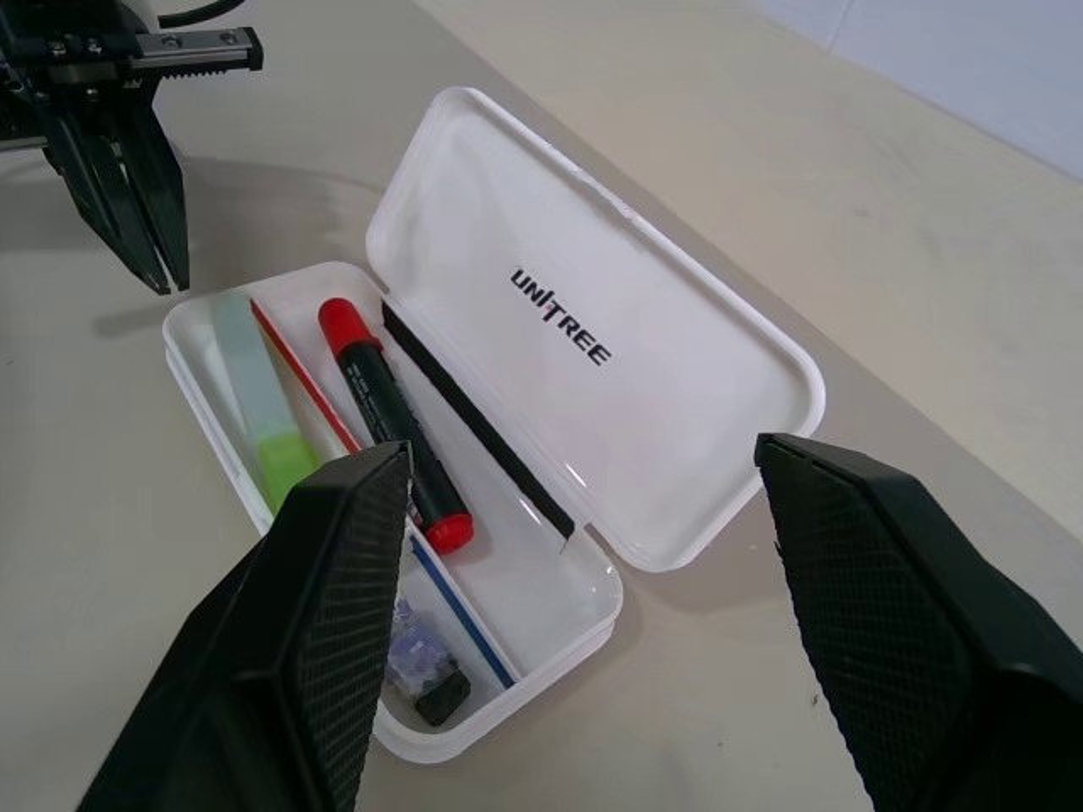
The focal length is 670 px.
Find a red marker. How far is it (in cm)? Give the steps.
Position in the image: (445, 523)
Edge pixels: (373, 435), (412, 414)
Span in the image = √((412 - 373)² + (435 - 414)²) = 44 px
True span ≈ 1.6 cm
Depth = focal length × true span / span in the image = 670 × 1.6 / 44 = 24.4 cm
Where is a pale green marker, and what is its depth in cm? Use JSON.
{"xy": [283, 455], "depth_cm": 22.7}
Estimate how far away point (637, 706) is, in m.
0.214
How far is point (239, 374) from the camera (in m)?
0.256
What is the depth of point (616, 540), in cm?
23.3
